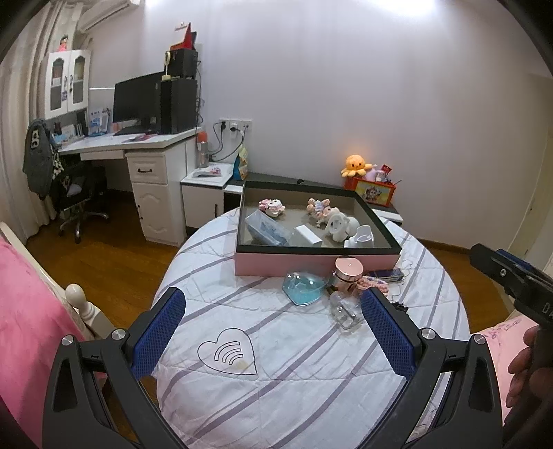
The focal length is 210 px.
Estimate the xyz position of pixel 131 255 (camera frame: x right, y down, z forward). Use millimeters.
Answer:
(-966, 197, 1231)

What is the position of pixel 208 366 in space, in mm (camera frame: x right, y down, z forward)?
(-69, 154, 190)

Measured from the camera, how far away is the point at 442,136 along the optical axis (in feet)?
3.77

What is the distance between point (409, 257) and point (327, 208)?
21.6 centimetres

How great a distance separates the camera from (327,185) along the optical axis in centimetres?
150.5

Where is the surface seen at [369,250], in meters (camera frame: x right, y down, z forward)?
(0.155, 0.038, 0.311)

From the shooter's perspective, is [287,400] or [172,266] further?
[172,266]

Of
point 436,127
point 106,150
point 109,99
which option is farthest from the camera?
point 109,99

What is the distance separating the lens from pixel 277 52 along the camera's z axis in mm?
1063

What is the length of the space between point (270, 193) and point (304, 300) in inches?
10.99

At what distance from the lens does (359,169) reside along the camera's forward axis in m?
1.26

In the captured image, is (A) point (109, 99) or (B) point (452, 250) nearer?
(A) point (109, 99)

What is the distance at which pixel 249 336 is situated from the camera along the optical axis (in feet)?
0.75

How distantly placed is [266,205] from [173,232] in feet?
3.52

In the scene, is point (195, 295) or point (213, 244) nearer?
point (195, 295)

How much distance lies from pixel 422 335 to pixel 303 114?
4.854 feet

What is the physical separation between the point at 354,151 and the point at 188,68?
1275mm

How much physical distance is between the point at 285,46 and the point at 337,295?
58.82 inches

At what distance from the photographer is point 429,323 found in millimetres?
246

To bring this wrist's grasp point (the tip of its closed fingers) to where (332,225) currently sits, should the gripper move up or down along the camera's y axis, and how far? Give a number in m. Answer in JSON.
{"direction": "up", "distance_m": 0.039}

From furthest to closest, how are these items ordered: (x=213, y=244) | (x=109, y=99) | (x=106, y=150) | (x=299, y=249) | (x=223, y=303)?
(x=109, y=99)
(x=106, y=150)
(x=213, y=244)
(x=299, y=249)
(x=223, y=303)

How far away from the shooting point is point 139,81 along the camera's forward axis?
1077mm

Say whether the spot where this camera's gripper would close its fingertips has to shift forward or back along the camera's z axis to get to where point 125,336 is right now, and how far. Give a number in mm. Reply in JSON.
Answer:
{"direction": "back", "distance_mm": 70}

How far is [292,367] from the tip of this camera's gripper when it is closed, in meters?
0.14

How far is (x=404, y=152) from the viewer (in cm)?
130.3

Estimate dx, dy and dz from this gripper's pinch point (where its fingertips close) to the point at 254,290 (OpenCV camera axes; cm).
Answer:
(-2.4, 5.6, 16.3)

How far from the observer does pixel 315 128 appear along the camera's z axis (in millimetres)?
1332
